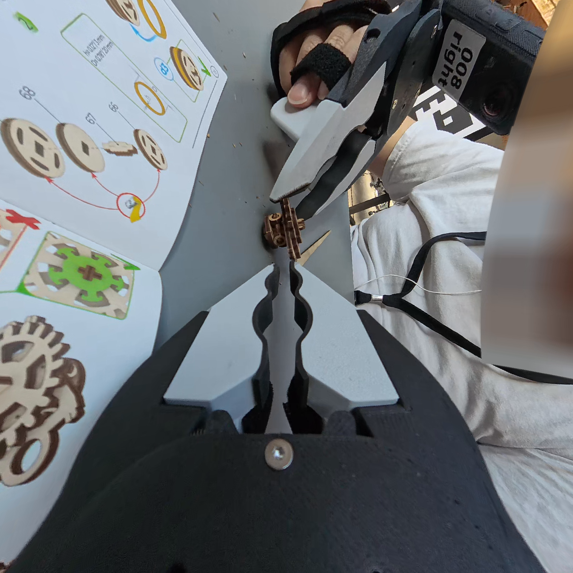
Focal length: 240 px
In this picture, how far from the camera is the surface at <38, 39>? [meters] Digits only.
0.080
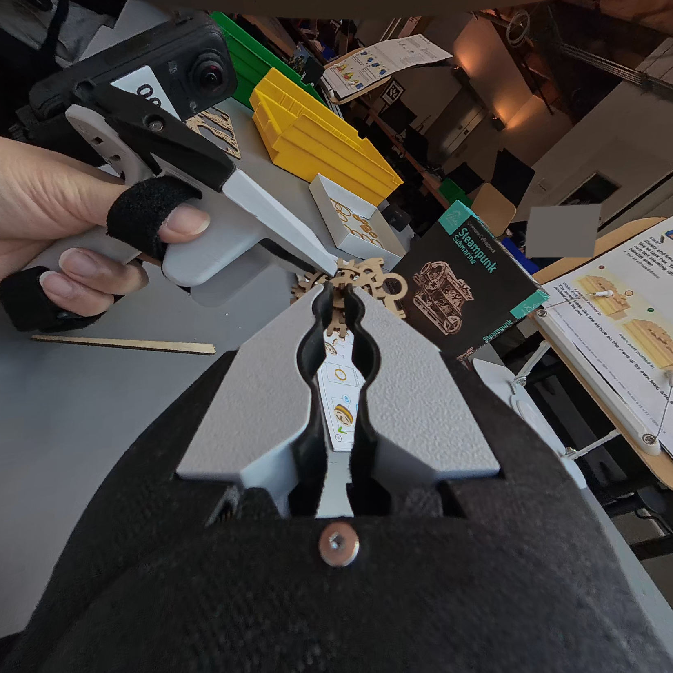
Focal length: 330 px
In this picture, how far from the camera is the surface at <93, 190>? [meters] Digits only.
0.140
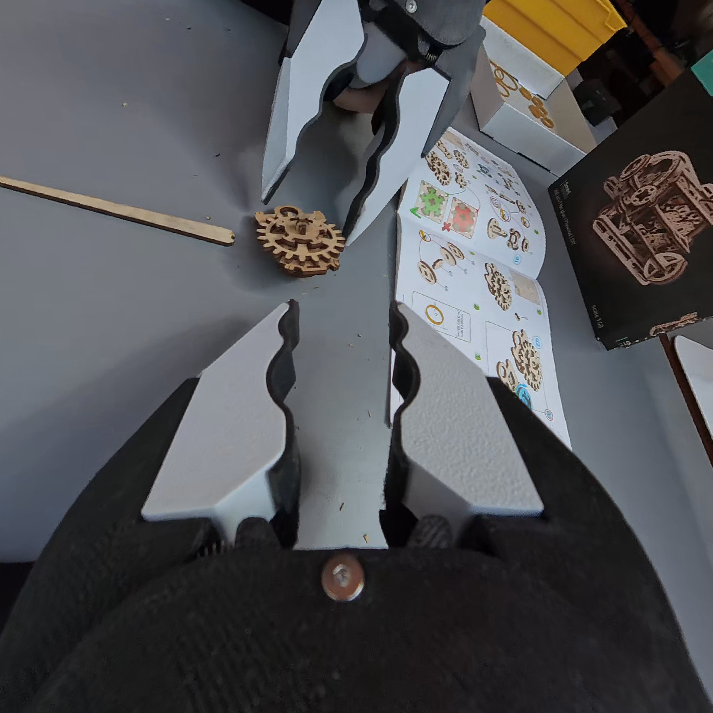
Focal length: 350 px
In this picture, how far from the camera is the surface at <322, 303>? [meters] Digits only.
0.187
